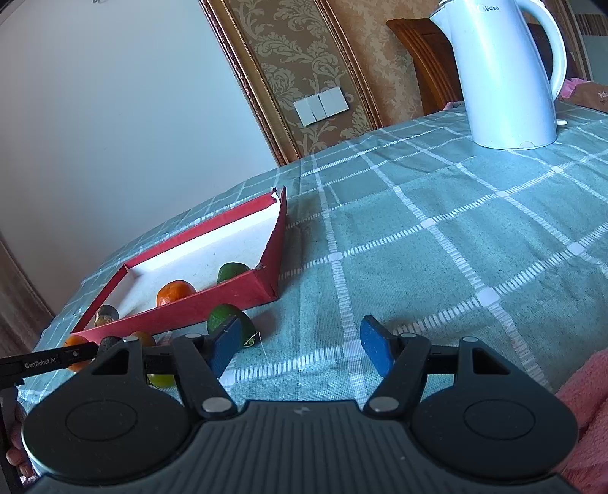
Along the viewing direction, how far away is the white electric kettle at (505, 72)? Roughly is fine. I'd estimate 0.24 m.
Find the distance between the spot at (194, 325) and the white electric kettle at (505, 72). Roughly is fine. It comes to 0.48 m.
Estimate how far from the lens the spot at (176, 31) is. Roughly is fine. Around 0.67 m.
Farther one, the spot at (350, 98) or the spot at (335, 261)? Looks like the spot at (350, 98).
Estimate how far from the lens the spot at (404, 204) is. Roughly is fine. Roughly 0.29 m.
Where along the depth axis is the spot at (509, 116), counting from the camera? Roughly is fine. Its depth is about 0.27 m.
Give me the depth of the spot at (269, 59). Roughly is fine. I'd say 0.76 m.
